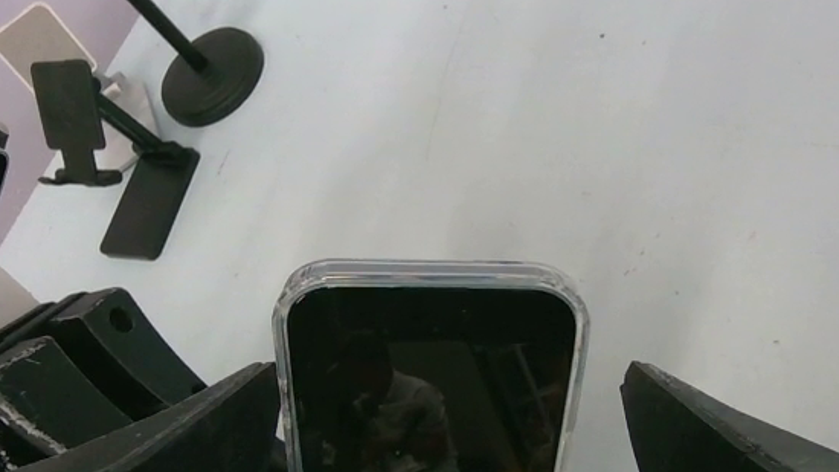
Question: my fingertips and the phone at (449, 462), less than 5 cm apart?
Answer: Yes.

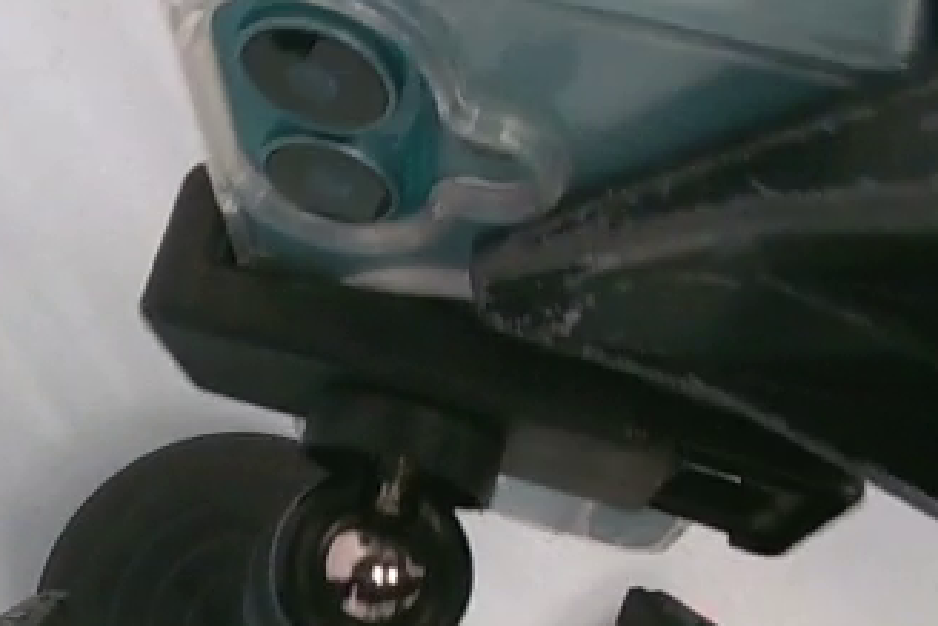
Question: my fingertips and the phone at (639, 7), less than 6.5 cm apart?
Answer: No.

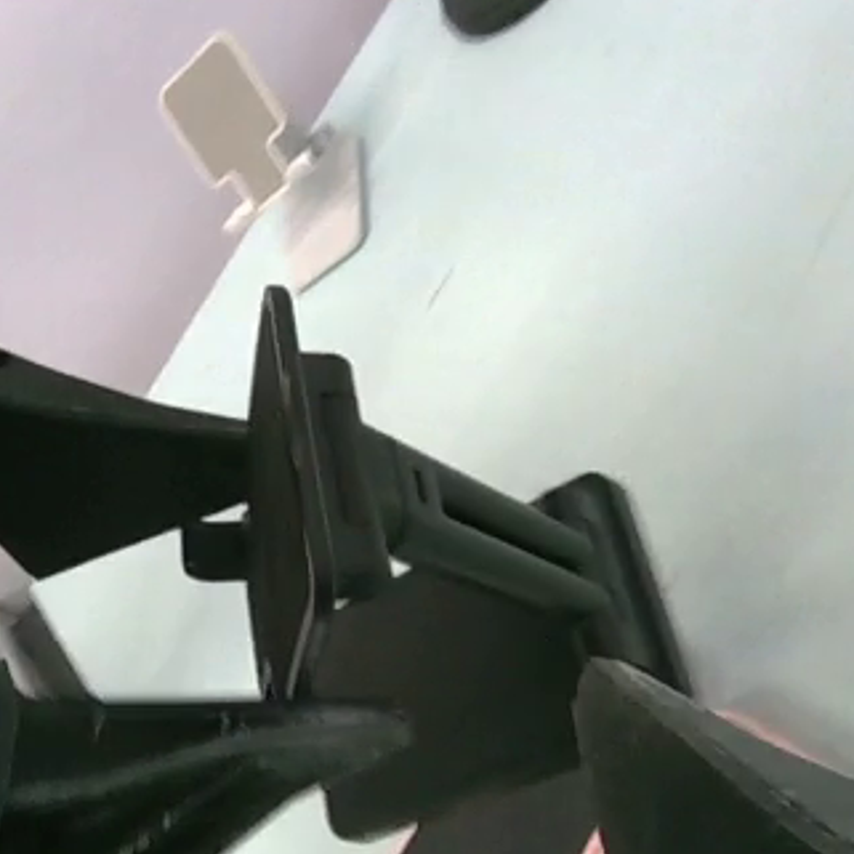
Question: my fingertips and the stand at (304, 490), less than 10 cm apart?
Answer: Yes.

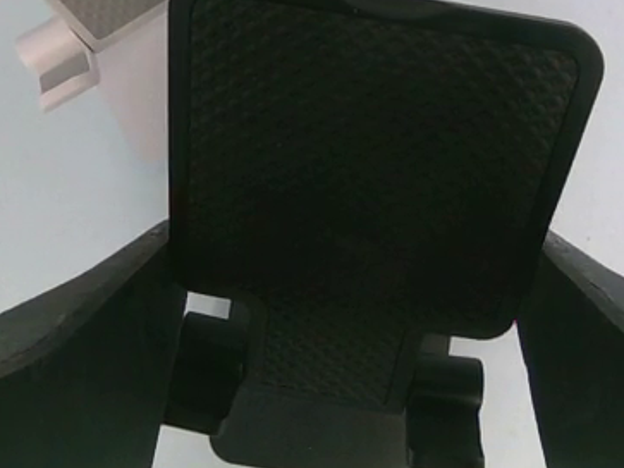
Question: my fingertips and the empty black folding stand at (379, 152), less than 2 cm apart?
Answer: No.

